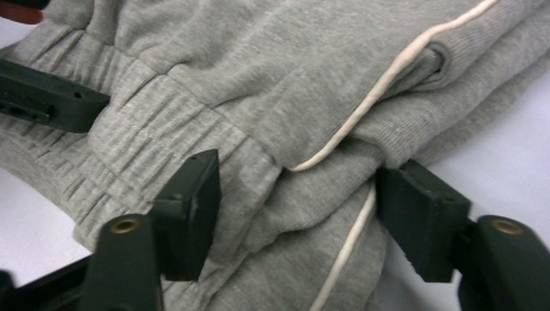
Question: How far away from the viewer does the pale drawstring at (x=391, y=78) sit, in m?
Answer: Around 0.073 meters.

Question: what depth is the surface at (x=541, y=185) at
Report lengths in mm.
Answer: Around 97 millimeters.

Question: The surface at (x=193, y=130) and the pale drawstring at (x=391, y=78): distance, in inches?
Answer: Around 2.4 inches.

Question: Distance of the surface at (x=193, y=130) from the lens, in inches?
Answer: Around 3.7 inches.

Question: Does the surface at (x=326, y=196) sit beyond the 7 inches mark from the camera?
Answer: No.

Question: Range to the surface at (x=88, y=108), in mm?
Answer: Around 106 millimeters.

